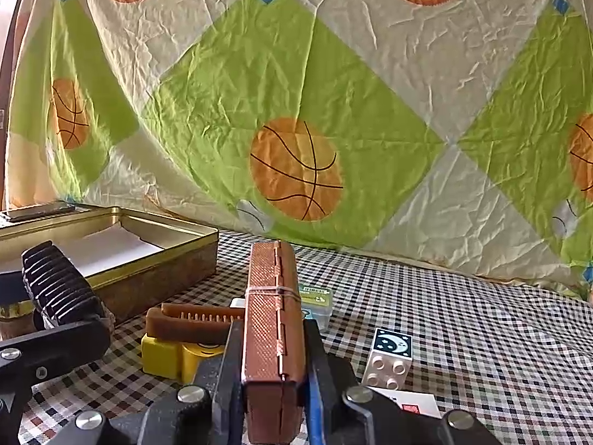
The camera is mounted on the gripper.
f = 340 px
What 3D move in camera directions (left/right, up/down, forward/back) takes the white toy brick at x=387, y=364 to the position of the brown comb at x=196, y=320?
[1] 13 cm right, 4 cm up, 1 cm back [2] 13 cm right, 4 cm down, 1 cm back [3] 13 cm left, 4 cm down, 1 cm back [4] 13 cm left, 4 cm up, 1 cm back
Answer: 4
Tell me whether the white toy brick at x=387, y=364 is left or right of the copper-brown hinged case at x=270, y=342 in the image.
[1] right [2] left
Answer: 1
Is the copper-brown hinged case at x=270, y=342 wider than what fits between fingers that open to 4.3 cm?
[1] No [2] Yes
Answer: 1
Considering the location of the copper-brown hinged case at x=270, y=342, what displacement along the camera's left/right, up/down and forward/back would the yellow block at x=180, y=353 need to reach it?
[1] 6 cm right, 4 cm down, 11 cm back [2] 6 cm left, 4 cm up, 11 cm back [3] 6 cm left, 4 cm down, 11 cm back [4] 6 cm right, 4 cm up, 11 cm back
Answer: 4
